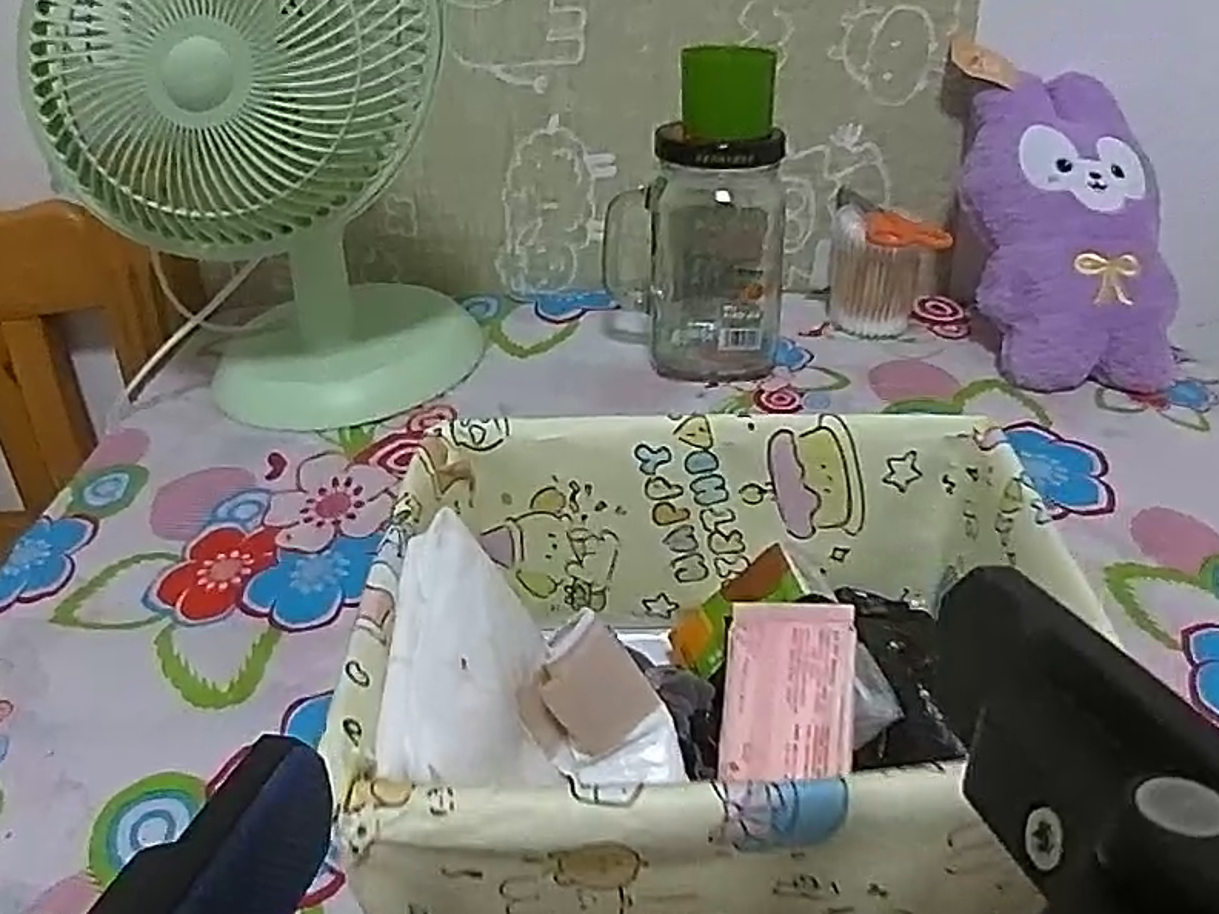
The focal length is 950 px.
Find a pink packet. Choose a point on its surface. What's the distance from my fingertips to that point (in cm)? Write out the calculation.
Where the fingertips would meet: at (714, 721), depth ≈ 13.1 cm
Pink packet: at (782, 694), depth ≈ 26.5 cm
Forward = object depth - fingertip depth = 26.5 - 13.1 = 13.4 cm
Right of the fingertips ≈ 1.9 cm
Down from the fingertips ≈ 2.8 cm
Total distance = √(forward² + right² + down²) = √(13.4² + 1.9² + 2.8²) = 13.8 cm
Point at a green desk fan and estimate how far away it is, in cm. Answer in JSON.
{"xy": [245, 125], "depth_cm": 36.1}
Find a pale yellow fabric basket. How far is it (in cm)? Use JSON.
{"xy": [661, 879], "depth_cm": 19.9}
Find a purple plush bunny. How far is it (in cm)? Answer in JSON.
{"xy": [1075, 233], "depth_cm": 52.9}
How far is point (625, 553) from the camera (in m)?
0.325
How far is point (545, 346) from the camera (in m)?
0.582
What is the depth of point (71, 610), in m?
0.355
